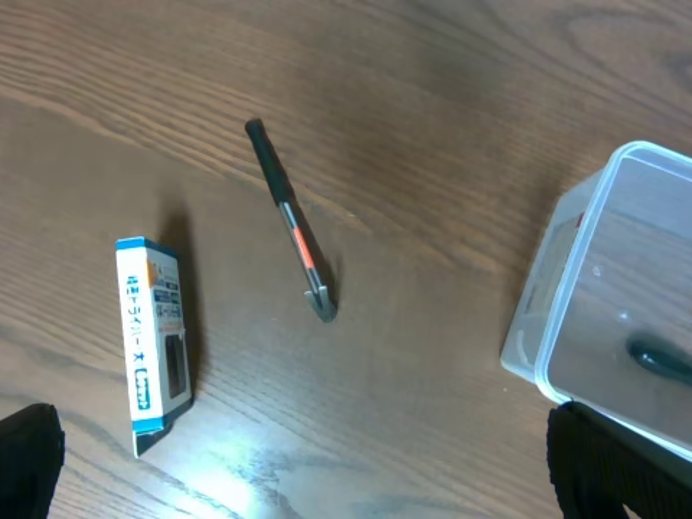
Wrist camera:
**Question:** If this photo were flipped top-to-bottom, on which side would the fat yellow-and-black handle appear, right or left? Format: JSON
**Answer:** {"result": "right"}

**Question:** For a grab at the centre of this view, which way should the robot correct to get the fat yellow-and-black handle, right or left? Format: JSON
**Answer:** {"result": "right"}

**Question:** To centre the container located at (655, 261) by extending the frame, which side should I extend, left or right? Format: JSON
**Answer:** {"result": "right"}

